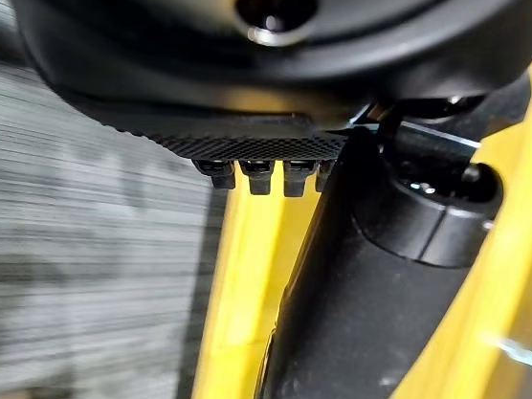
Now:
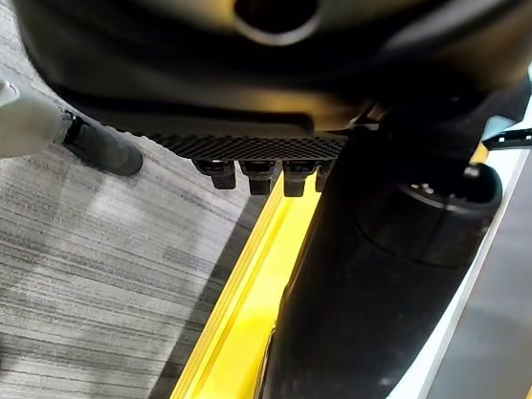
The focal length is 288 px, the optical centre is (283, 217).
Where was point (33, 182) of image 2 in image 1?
[30, 120]
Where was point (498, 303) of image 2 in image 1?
hidden
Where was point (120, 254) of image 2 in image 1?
[132, 174]
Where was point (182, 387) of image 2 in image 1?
[222, 262]
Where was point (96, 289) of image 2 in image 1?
[122, 209]
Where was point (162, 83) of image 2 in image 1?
on the gripper
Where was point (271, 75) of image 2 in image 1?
on the gripper
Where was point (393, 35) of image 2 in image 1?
on the gripper
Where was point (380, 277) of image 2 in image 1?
on the gripper
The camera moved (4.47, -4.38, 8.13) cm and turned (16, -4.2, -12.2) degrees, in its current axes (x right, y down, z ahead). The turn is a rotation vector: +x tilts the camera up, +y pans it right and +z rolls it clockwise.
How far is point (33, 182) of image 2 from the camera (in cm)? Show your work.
Match in image 1: (30, 120)
Lens distortion: small
With the camera's turn undone = (30, 120) rotated by (-16, 4.2, 12.2) degrees = (95, 164)
Shift in x = 95 - 33 = 62 px
Pixels from centre = 95 - 283 = -188 px
Depth = (focal length × move right - pixels from centre × move ahead) / shift = (288 × 4.47 - (-188) × 8.13) / 62 = (1287.36 - (-1528.44)) / 62 = 2815.8 / 62 = 45.4 cm
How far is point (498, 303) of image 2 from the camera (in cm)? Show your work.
Match in image 1: hidden, so can't triangulate
Depth ≈ 75.7 cm
